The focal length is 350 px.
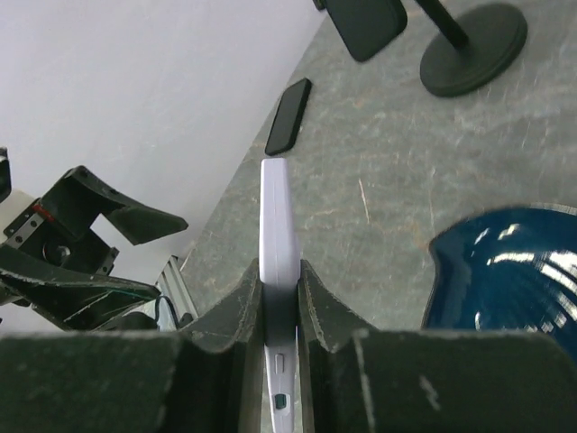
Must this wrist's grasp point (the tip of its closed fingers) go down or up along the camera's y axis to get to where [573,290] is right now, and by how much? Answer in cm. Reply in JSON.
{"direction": "down", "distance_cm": 2.8}

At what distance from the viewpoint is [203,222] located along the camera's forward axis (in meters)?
0.833

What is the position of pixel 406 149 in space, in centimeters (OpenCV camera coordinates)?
(14.1, -8.0, 41.5)

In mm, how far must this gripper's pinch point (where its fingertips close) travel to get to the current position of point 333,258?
293

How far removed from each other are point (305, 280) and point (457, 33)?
38.0 cm

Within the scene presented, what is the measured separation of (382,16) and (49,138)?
0.623 metres

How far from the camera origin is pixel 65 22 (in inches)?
23.30

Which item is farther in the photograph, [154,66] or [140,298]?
[154,66]

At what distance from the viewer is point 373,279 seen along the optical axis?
378 mm

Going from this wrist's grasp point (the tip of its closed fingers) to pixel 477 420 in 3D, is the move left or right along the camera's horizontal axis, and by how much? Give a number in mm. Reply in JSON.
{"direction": "right", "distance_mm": 18}

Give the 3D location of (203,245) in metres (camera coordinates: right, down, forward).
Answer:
(-0.171, 0.058, 0.722)

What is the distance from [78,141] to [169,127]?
169 millimetres

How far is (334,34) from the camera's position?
2.154 ft

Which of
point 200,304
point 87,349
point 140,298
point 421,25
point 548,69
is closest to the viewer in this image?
point 87,349

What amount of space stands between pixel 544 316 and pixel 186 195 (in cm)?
69.2

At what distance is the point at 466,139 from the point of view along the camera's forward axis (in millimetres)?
359

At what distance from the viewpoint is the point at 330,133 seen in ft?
1.781

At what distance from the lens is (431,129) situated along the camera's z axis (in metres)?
0.398

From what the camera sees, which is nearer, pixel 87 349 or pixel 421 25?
pixel 87 349

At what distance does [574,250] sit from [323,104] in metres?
0.436

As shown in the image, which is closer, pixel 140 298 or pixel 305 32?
pixel 140 298

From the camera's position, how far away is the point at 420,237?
1.163ft

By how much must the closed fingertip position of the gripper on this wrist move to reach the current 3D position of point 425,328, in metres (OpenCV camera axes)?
(0.114, 0.070, 0.136)

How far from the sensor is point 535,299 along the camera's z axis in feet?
0.825

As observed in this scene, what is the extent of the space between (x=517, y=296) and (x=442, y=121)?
0.211m

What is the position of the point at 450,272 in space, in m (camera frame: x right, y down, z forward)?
(0.136, 0.046, 0.292)

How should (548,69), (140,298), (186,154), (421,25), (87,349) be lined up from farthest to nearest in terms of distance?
(186,154), (421,25), (548,69), (140,298), (87,349)
